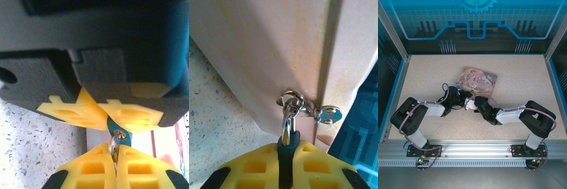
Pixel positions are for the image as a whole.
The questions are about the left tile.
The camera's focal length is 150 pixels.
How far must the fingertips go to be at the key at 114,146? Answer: The straight-line distance between the gripper tips and the key at 114,146 is 0.5 in.
